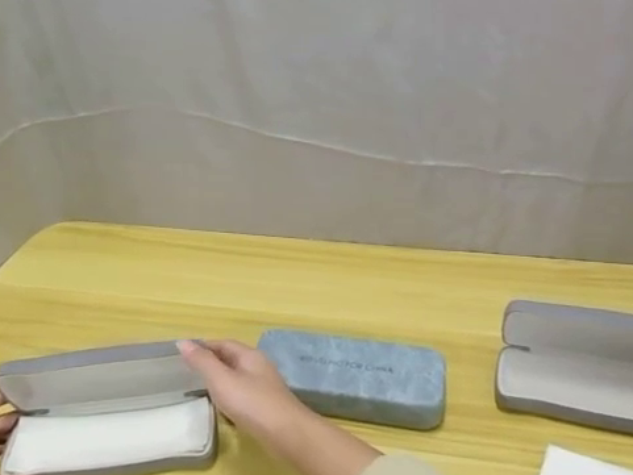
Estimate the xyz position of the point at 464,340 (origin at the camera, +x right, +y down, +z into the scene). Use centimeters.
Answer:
(13.8, 10.4, 60.3)

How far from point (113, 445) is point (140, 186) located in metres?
0.343

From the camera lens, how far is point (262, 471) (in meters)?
0.498

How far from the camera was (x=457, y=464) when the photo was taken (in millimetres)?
496

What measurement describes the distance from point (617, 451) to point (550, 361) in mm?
89

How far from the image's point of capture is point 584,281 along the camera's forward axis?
66.7cm

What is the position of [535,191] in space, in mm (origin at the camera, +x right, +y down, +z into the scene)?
(228, -54, 655)

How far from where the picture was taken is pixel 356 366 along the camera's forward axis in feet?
1.762

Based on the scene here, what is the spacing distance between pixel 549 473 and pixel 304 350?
0.687 feet

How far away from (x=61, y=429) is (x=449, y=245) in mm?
437

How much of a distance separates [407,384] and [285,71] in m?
0.337

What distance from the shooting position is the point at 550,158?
627 millimetres

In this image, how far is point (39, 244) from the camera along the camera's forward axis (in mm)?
722

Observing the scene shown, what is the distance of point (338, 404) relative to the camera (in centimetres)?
52.3

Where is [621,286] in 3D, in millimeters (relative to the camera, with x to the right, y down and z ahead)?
(312, 53, 657)

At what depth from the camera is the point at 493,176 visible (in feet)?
2.135

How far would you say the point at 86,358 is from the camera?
50.3cm
